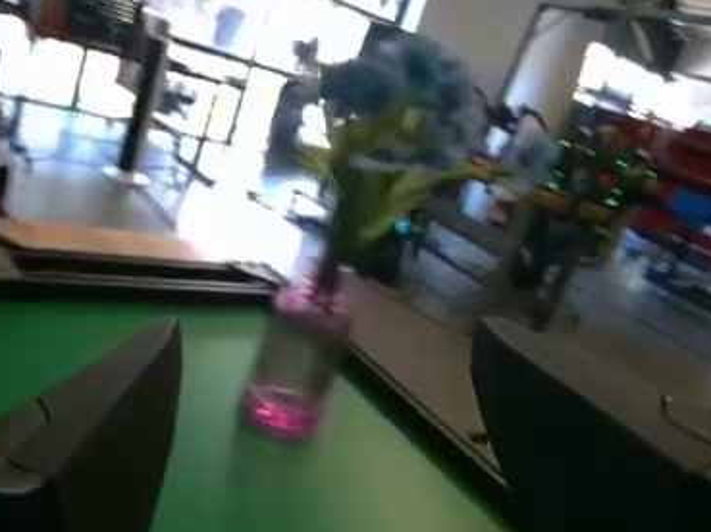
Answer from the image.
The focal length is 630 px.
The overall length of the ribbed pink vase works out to 4.4in.
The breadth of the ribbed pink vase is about 2.2in.
